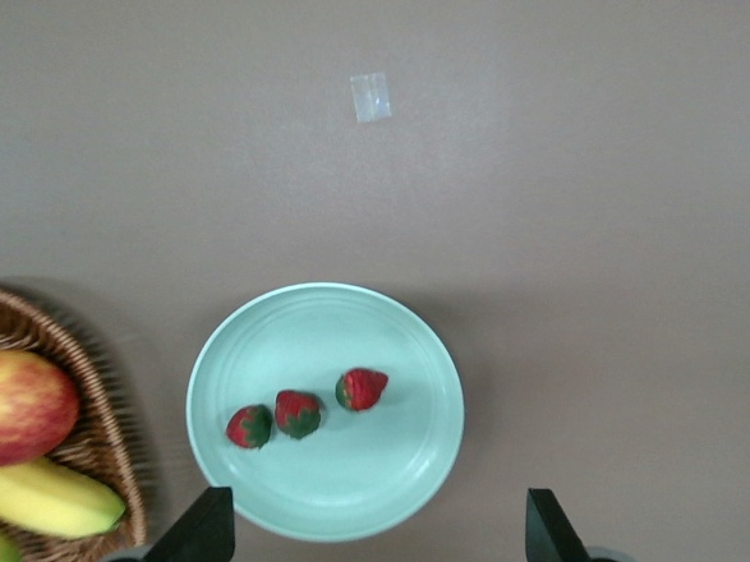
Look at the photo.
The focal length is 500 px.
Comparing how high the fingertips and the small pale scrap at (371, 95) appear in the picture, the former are lower.
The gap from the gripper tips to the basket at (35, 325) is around 29.1 centimetres.
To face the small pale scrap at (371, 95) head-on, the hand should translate 1.8 centimetres left and 19.4 centimetres up.
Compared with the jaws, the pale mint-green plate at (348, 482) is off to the left.
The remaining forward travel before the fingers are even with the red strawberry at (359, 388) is 18.2 centimetres.
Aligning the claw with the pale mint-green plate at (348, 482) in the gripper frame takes 4.0 centimetres left and 8.9 centimetres down.
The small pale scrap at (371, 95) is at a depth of 33.5 centimetres.
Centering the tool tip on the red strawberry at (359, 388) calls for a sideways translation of 2.7 centimetres left.
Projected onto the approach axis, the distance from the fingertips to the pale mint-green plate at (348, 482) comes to 21.4 centimetres.
